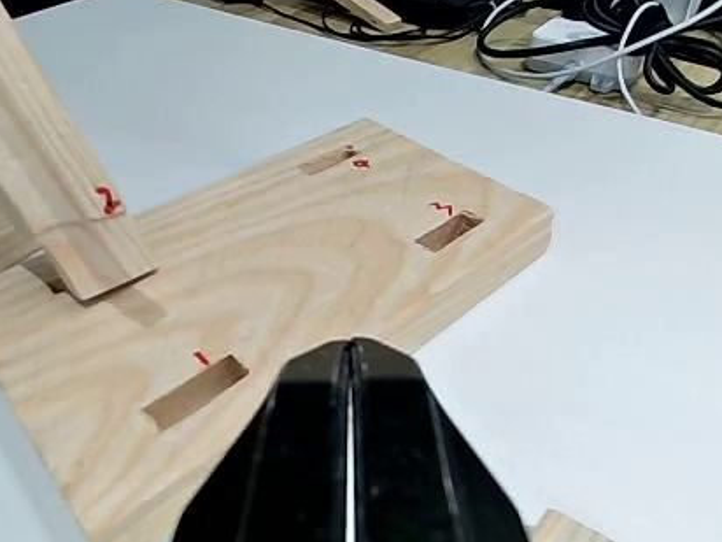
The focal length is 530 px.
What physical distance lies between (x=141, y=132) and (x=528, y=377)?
298mm

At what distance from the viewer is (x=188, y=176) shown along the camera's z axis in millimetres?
325

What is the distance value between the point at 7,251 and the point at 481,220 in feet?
0.741

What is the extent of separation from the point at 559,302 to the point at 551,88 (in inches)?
9.46

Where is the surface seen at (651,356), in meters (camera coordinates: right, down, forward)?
(0.118, 0.035, 0.216)

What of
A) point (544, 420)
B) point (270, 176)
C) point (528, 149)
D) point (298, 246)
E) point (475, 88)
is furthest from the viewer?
point (475, 88)

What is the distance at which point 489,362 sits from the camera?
0.215 m

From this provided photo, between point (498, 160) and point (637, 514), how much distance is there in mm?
220

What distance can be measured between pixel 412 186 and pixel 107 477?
0.187 meters

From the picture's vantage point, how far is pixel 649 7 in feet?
1.315

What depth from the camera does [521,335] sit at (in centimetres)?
22.6

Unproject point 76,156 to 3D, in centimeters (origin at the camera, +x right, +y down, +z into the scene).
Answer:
(-10.8, -4.3, 20.4)

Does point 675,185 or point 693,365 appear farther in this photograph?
point 675,185

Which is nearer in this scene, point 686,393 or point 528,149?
point 686,393

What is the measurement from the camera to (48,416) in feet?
0.555

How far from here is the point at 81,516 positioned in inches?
5.66

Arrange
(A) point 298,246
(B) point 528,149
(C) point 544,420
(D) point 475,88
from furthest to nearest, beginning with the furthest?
(D) point 475,88 > (B) point 528,149 > (A) point 298,246 > (C) point 544,420

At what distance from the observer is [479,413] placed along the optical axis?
19.7 cm

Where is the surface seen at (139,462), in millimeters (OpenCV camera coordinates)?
(-68, 58, 156)

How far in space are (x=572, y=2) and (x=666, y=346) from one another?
344 mm

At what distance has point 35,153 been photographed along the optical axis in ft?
0.645

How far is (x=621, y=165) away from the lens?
12.80 inches
